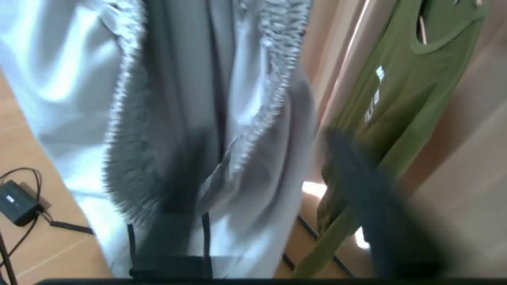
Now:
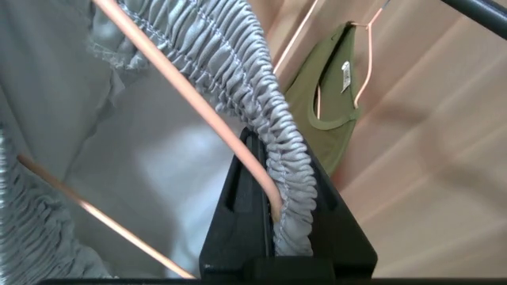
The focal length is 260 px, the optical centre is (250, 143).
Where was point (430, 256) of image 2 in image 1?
out of view
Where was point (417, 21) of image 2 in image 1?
out of view
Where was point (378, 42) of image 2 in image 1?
out of view
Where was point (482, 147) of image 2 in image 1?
out of view
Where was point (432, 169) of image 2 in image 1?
out of view
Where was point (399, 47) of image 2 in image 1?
out of view
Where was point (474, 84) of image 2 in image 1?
out of view
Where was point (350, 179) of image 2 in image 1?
[475, 125]
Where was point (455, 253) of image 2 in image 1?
out of view
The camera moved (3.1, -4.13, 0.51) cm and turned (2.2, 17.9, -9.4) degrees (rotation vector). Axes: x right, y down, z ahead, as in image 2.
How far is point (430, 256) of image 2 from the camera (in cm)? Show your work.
In image 1: out of view, so can't triangulate
Depth by eye ≈ 58.5 cm
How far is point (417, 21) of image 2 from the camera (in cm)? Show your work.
In image 1: out of view, so can't triangulate
Depth by eye ≈ 42.6 cm
